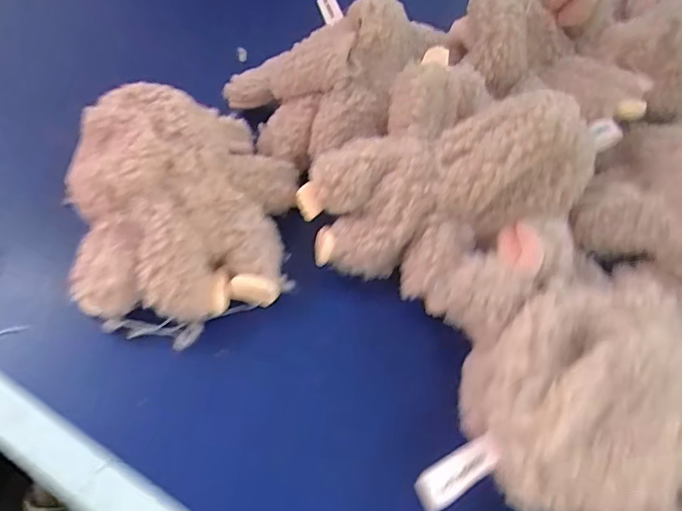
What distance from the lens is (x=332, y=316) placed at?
0.240 m

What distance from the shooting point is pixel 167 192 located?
22.2 cm

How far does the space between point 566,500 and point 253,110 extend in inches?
10.11

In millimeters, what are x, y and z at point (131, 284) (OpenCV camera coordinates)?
(-92, 13, 221)

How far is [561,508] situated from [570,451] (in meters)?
0.025

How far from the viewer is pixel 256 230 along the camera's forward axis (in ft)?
0.786

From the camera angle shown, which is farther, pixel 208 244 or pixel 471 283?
pixel 208 244

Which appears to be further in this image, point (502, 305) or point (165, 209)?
point (165, 209)

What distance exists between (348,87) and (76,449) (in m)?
0.209

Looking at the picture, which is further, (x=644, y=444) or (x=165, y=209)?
(x=165, y=209)

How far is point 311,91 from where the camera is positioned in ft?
0.911

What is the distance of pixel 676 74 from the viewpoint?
258 millimetres

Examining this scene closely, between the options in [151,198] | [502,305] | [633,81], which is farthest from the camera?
[633,81]

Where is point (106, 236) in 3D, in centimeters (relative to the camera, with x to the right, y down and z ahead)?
(-10.5, -0.9, 22.6)

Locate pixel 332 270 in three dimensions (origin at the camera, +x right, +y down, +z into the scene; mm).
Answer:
(-4, 7, 245)

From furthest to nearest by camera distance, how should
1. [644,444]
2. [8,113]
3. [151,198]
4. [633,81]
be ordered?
[8,113], [633,81], [151,198], [644,444]

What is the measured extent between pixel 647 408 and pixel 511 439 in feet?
0.151

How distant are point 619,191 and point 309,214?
0.140m

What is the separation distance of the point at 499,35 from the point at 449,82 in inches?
2.14

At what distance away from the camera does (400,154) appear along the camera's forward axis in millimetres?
233

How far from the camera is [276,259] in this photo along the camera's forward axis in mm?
242

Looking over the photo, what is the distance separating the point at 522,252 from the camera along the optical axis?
0.214m

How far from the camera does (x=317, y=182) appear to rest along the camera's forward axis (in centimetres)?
23.8
